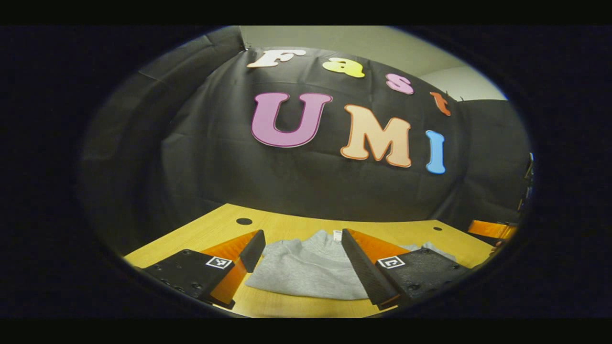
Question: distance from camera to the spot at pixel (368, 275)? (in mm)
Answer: around 63 mm

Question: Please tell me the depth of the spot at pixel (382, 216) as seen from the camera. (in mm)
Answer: around 636 mm

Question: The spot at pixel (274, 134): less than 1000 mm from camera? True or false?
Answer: true

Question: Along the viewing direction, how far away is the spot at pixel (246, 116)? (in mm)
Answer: around 602 mm

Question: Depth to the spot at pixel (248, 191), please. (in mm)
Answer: around 656 mm

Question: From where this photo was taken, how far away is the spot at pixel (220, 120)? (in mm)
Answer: around 582 mm

